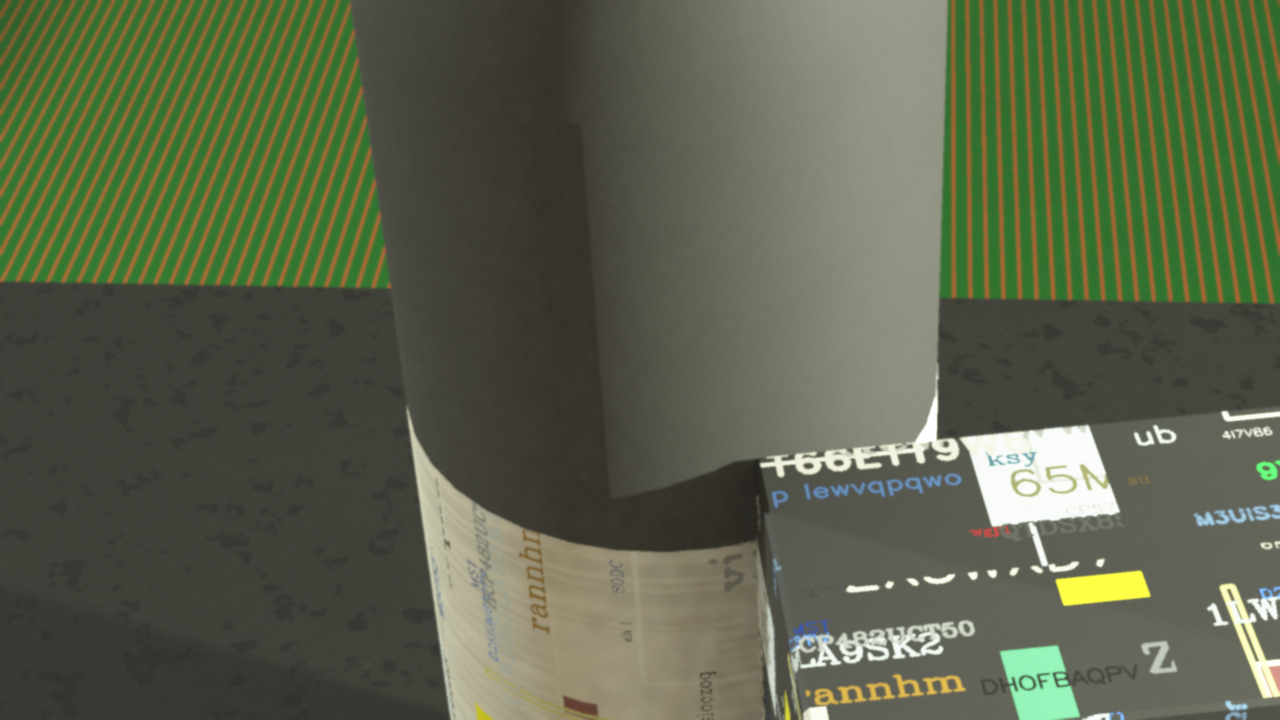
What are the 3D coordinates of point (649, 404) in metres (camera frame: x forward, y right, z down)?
(0.363, 0.001, 0.006)

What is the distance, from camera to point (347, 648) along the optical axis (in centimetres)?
58.8

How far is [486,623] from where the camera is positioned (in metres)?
0.41

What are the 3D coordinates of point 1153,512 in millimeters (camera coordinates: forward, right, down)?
(356, 73, 22)

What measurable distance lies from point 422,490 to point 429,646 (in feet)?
0.59

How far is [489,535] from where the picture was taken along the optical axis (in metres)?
0.39

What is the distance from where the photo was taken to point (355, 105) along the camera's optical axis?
2250 mm

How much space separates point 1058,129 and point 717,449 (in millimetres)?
1839

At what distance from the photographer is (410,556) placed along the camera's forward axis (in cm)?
61.2

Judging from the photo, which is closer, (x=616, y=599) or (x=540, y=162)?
(x=540, y=162)

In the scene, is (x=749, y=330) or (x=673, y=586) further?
(x=673, y=586)

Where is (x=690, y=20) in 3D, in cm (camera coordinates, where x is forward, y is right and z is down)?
(33.0, 0.7, -4.5)

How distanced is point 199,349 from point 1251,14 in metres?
1.78

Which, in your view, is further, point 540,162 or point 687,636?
point 687,636

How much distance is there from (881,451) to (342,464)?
29.4cm

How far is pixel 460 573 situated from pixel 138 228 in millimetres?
1758

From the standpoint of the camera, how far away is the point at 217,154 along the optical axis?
219.8 centimetres

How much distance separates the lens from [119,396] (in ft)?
2.19

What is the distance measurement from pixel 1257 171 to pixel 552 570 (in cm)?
179.8

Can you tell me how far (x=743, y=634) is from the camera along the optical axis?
1.291 ft

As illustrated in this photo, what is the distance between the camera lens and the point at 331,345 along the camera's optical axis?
679 millimetres
